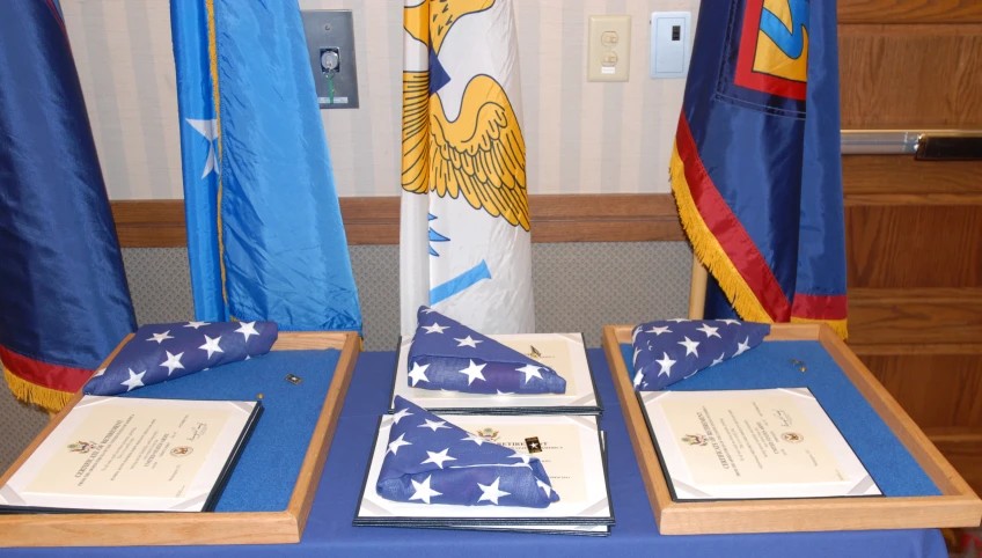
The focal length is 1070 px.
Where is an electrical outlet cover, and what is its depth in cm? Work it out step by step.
Position in the image: (608, 44)
Edge pixels: (606, 80), (612, 15)
Size in pixels = sqrt((612 - 606)**2 + (80 - 15)**2) = 65 px
True size ~ 10.5 cm
Depth = focal length * true size / size in pixels = 1070 * 10.5 / 65 = 172.8 cm
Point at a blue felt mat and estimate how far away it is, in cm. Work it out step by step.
Position in the image: (829, 397)
Edge pixels: (623, 344), (940, 492)
Size in pixels = sqrt((940 - 623)**2 + (492 - 344)**2) = 350 px
True size ~ 45.6 cm
Depth = focal length * true size / size in pixels = 1070 * 45.6 / 350 = 139.4 cm
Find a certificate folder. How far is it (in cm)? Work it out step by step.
Position in the image: (752, 446)
Edge pixels: (647, 427), (867, 471)
Size in pixels = sqrt((867 - 647)**2 + (471 - 427)**2) = 224 px
True size ~ 26.7 cm
Depth = focal length * true size / size in pixels = 1070 * 26.7 / 224 = 127.5 cm
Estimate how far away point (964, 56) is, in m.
1.763
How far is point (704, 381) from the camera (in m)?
1.414
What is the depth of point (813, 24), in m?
1.526
